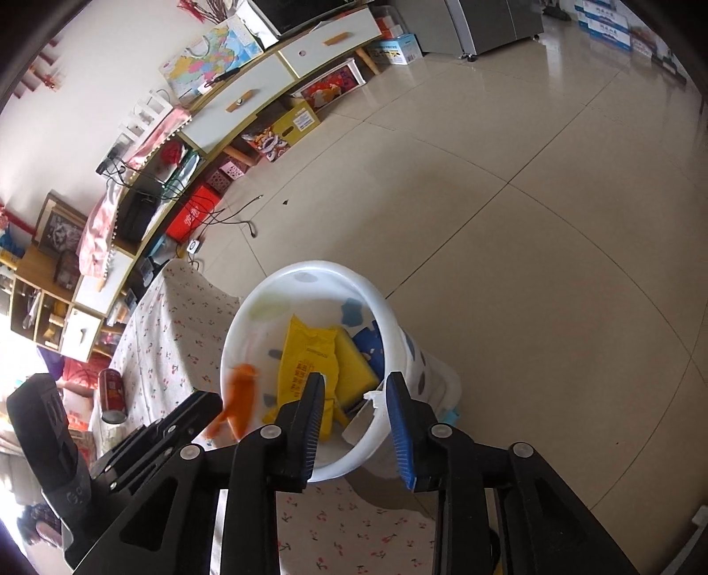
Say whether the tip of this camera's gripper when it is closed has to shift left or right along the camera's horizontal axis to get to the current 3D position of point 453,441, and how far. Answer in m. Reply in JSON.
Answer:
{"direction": "right", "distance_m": 0.028}

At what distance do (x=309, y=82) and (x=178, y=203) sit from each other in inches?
30.27

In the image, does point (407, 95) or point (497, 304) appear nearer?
point (497, 304)

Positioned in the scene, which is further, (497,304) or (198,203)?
(198,203)

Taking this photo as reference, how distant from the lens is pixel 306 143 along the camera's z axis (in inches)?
35.52

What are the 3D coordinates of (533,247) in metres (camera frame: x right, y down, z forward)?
(0.349, -0.126, 0.444)

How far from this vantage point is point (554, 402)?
0.348m

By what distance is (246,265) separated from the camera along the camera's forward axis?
77.5 centimetres

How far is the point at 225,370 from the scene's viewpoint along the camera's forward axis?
9.85 inches

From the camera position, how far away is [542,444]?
33.4cm

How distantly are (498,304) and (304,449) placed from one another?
1.519 feet

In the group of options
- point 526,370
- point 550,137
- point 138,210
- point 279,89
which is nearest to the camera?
point 526,370

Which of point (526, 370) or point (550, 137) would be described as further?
point (550, 137)

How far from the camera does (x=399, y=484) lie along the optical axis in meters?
0.407

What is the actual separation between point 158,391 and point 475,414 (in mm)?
478

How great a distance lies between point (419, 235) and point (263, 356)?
1.374 feet

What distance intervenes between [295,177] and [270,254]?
311 millimetres

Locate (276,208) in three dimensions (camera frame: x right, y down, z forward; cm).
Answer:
(-25.7, -33.2, 81.1)

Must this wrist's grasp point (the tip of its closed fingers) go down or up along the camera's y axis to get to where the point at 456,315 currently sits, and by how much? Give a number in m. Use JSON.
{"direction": "up", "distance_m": 0.029}

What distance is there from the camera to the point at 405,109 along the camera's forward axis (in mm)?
750

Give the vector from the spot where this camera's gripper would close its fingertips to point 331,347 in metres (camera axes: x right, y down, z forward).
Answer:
(-0.027, 0.003, 0.162)

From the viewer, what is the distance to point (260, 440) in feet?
0.238

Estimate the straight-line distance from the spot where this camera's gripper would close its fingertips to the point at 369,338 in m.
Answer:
0.197

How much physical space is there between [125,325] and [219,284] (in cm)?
85.6

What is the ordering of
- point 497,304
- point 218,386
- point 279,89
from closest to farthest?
point 218,386
point 497,304
point 279,89

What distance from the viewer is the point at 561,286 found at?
39.9 centimetres

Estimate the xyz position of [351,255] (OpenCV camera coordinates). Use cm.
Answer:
(-1.1, -12.9, 61.8)
